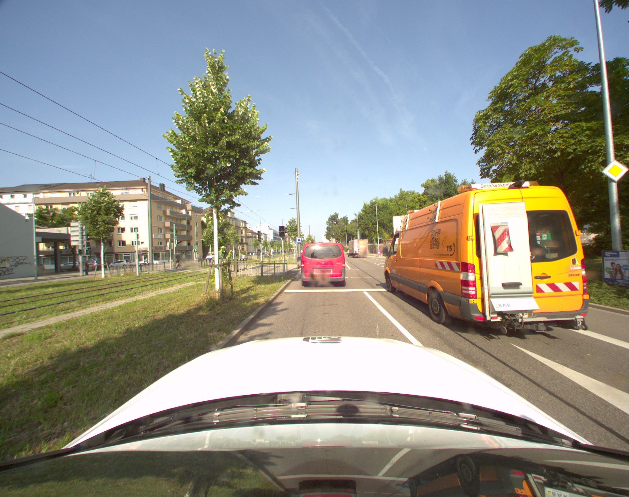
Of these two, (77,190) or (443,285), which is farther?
(77,190)

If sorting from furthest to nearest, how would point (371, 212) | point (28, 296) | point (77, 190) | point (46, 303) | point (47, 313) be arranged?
point (371, 212) → point (77, 190) → point (28, 296) → point (46, 303) → point (47, 313)

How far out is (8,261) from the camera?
83.6ft

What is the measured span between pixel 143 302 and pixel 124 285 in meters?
7.25

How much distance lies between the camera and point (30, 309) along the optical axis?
280 inches

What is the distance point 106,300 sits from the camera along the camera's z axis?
26.3 feet

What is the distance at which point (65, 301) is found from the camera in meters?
8.26

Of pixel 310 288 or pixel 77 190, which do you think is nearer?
pixel 310 288

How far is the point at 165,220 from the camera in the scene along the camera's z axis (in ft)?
185

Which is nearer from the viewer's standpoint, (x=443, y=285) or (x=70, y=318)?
(x=443, y=285)

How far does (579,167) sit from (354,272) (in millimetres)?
10948

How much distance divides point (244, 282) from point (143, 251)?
52.6 meters

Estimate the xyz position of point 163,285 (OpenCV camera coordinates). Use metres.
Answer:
(-7.76, 1.89, 11.74)

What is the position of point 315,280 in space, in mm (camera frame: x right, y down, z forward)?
(-138, 1303, 9200)

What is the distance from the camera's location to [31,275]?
27452mm

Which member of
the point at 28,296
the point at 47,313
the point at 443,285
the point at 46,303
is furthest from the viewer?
the point at 28,296

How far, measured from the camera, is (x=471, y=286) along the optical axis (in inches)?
147

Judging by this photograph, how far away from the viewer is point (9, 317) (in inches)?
245

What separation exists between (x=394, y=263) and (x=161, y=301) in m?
7.32

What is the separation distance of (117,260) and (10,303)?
47642mm

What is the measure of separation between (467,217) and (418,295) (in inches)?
101

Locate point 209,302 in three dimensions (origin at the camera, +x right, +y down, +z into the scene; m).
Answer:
(-2.77, 1.38, 5.97)

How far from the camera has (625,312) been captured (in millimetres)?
5113
